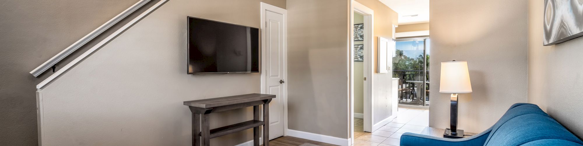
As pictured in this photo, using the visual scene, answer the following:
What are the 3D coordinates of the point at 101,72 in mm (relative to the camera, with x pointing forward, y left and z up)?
(2172, 1421, 5)

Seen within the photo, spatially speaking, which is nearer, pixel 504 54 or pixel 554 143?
pixel 554 143

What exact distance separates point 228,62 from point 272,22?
1055mm

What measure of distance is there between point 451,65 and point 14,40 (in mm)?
3167

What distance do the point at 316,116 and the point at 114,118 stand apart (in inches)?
94.4

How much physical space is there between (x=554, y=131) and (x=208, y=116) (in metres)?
2.31

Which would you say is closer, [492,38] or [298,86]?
[492,38]

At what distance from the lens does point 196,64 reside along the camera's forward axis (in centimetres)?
275

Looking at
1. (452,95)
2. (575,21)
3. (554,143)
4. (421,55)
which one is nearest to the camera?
(554,143)

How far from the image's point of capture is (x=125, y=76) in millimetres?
2336

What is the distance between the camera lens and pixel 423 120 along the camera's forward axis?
214 inches

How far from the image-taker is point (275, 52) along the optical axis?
3951 millimetres

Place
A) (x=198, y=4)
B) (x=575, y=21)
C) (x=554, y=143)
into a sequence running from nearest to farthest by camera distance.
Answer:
(x=554, y=143) < (x=575, y=21) < (x=198, y=4)

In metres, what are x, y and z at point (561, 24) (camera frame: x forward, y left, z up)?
(1.18, -1.10, 0.20)

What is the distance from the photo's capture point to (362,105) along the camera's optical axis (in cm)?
563

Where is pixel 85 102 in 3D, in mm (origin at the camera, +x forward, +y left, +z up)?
(2086, 1478, -215)

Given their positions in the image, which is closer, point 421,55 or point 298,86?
point 298,86

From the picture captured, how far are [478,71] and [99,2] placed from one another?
3.30m

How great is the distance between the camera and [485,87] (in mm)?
2660

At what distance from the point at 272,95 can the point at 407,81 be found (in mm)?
4982

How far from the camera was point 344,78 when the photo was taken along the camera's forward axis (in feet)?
12.1

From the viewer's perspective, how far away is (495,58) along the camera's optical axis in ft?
8.52

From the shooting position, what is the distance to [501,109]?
2604 mm
